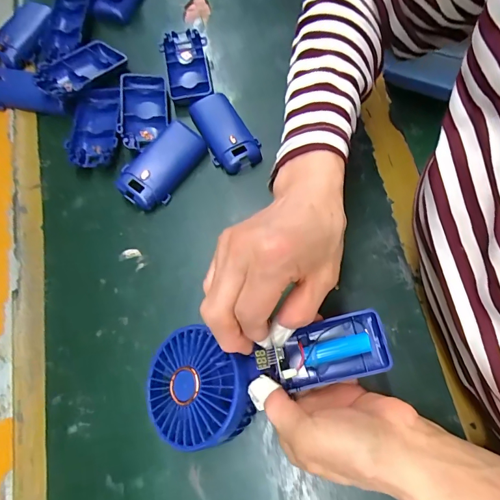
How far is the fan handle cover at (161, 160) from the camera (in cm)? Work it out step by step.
Opposite edges: (191, 129), (130, 203)
Physical size ≈ 9.4 cm
Apparent size = √((191 − 130)² + (203 − 129)²) = 96 px
Focal length ≈ 370 px
Depth = focal length × physical size ÷ apparent size = 370 × 9.4 ÷ 96 = 36.2 cm
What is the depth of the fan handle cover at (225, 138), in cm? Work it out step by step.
Opposite edges: (202, 97), (240, 170)
Physical size ≈ 8.4 cm
Apparent size = √((240 − 202)² + (170 − 97)²) = 82 px
Depth = focal length × physical size ÷ apparent size = 370 × 8.4 ÷ 82 = 37.9 cm
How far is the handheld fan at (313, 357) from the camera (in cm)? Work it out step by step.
Opposite edges: (149, 412), (376, 312)
Physical size ≈ 17.1 cm
Apparent size = √((376 − 149)² + (412 − 312)²) = 248 px
Depth = focal length × physical size ÷ apparent size = 370 × 17.1 ÷ 248 = 25.5 cm
